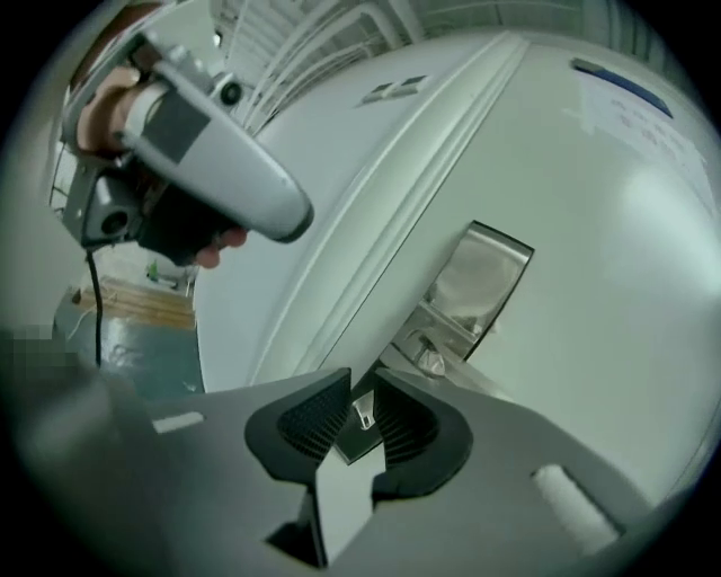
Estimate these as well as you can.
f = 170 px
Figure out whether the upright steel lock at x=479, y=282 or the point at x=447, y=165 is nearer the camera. the upright steel lock at x=479, y=282
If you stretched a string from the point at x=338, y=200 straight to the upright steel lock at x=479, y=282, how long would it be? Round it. 25 cm
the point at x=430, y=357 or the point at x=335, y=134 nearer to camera the point at x=430, y=357
